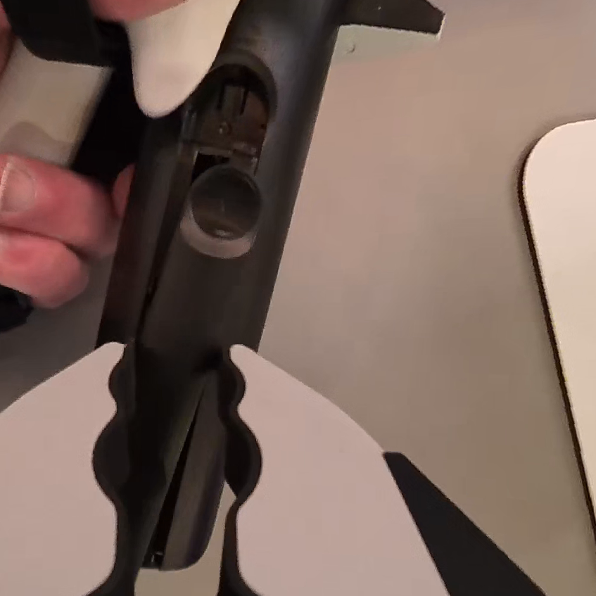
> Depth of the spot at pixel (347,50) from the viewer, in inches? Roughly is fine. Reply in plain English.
The camera is separated from the spot at pixel (347,50) by 7 in.
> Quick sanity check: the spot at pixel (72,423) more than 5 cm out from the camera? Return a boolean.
True
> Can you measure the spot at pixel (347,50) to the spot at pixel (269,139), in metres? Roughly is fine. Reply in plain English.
The Euclidean distance from the spot at pixel (347,50) to the spot at pixel (269,139) measures 0.05 m.
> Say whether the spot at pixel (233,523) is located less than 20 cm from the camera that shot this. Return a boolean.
True
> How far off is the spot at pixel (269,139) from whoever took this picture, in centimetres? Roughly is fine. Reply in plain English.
Seen from the camera, the spot at pixel (269,139) lies at a depth of 15 cm.
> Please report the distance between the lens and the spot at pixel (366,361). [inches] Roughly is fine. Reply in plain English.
The spot at pixel (366,361) appears at a camera distance of 10 in.
